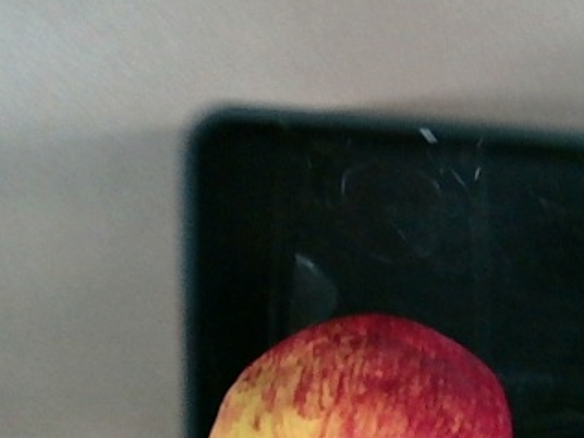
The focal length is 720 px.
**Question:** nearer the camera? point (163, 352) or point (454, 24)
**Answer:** Point (454, 24)

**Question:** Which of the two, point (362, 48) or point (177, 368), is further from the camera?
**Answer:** Point (177, 368)

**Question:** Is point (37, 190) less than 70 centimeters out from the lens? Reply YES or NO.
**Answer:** YES

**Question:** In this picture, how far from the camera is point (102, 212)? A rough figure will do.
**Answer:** 32 centimeters

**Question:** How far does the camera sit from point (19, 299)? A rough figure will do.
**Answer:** 33 centimeters

